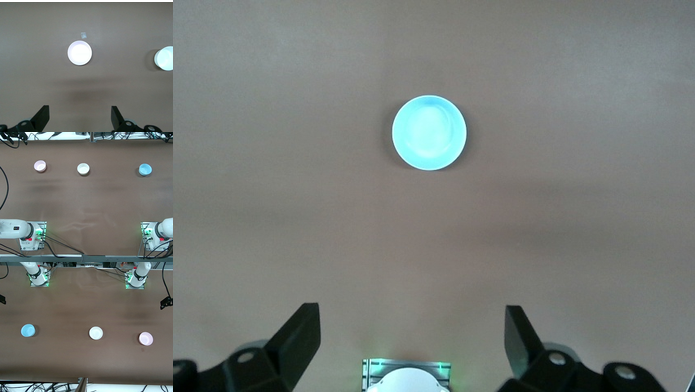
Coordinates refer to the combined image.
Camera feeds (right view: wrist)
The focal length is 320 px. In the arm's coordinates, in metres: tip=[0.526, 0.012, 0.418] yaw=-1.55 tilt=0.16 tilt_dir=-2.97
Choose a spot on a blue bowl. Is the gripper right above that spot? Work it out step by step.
Blue bowl: pixel (428, 133)
Where the gripper would land: (421, 170)
Offset right in the picture: about 0.013 m
Offset up in the picture: about 0.061 m
Picture right, in the arm's axes = (cos(yaw), sin(yaw)) = (cos(-1.55), sin(-1.55)) = (0.021, -1.000)
Picture up, in the arm's axes = (-sin(yaw), cos(yaw)) = (1.000, 0.021)
Move = offset right * picture right + offset up * picture up = 0.013 * (0.021, -1.000) + 0.061 * (1.000, 0.021) = (0.061, -0.012) m
Goal = tip + move = (0.526, 0.012) + (0.061, -0.012) = (0.587, 0.000) m
Length of the move = sqrt(0.061^2 + (-0.012)^2) = 0.062 m
Lined up (within 0.02 m)? 0.062 >= 0.02, so no
